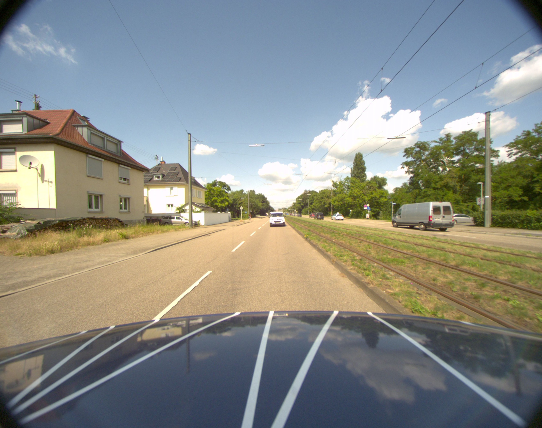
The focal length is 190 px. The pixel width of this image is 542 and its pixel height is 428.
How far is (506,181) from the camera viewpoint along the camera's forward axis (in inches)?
1328

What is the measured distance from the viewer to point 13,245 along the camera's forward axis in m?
8.41

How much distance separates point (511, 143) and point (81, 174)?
65.0 m

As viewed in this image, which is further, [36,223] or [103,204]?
[103,204]

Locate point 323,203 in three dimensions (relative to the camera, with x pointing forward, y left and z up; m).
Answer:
(76.29, -20.57, 4.99)

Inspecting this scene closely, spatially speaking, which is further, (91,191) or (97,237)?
(91,191)

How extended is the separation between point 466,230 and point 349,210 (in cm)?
4206

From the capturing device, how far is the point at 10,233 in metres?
9.67

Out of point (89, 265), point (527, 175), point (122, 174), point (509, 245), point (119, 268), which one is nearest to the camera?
point (119, 268)

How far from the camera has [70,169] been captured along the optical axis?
14.4 meters

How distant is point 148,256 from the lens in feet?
27.8

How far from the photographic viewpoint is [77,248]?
928cm

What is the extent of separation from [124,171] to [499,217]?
35676mm

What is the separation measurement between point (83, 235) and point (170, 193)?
77.7ft

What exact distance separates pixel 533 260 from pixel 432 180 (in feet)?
133

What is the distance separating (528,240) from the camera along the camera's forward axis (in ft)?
36.7

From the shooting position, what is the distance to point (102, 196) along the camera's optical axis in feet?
56.0

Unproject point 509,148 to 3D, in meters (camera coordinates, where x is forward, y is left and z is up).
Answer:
(35.74, -44.50, 12.76)

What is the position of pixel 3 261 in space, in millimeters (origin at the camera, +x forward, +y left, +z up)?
(7227, 10216, -1720)

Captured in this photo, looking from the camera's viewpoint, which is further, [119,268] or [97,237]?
[97,237]

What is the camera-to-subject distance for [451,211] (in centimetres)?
1478

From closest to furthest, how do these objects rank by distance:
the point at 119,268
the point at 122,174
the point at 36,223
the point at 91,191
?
the point at 119,268 → the point at 36,223 → the point at 91,191 → the point at 122,174

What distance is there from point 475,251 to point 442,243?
4.69ft
